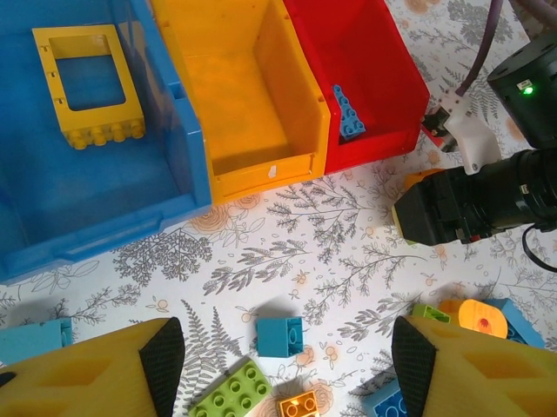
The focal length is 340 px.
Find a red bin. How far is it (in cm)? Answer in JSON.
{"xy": [383, 52], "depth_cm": 37.0}
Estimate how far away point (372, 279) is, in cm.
35.4
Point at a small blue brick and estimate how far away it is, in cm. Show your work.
Pixel: (280, 335)
Endpoints: (279, 318), (279, 357)
Apparent size = 357 - 318 = 39 px
Actual size ≈ 3.1 cm
Distance = focal length · actual size / apparent size = 340 · 3.1 / 39 = 27.0 cm
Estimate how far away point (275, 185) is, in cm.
31.5
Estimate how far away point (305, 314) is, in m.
0.322
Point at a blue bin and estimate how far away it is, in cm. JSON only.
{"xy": [52, 200], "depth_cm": 27.9}
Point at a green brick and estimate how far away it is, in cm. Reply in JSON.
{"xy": [233, 393], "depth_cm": 27.3}
